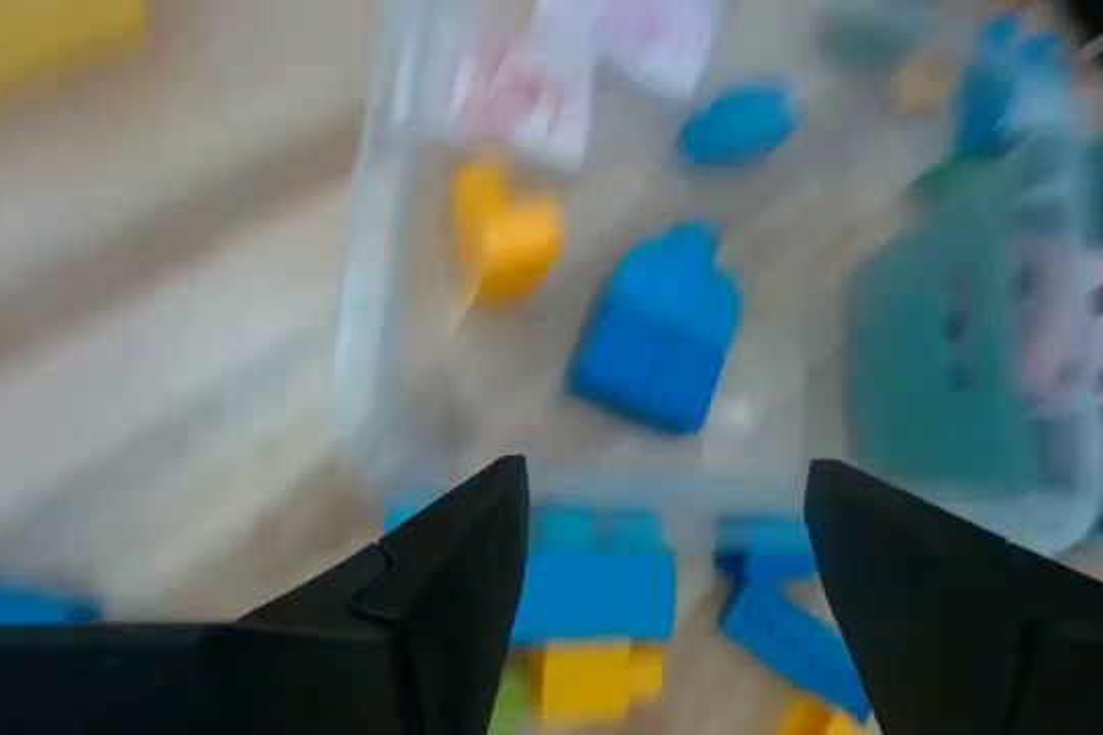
Estimate the distance between the camera and the small blue brick @ (732, 133). Answer in centimeters. Leave out the unit.
34.9

The small blue brick @ (732, 133), length end to end, in centimeters? Leave out the unit.
6.4

How long do you think the blue figure-shaped toy @ (664, 317) is, in centimeters? Leave out the unit.
10.3

What's the depth of the blue figure-shaped toy @ (664, 317) in this frame, in centimeters? Leave out the unit.
30.8

Hey, how wide's the small blue brick @ (732, 133), in centimeters? Leave out the unit.
3.9

How far is the small blue brick @ (732, 133) to the blue figure-shaped toy @ (664, 317), in centimeters? Leave out the unit.
11.5

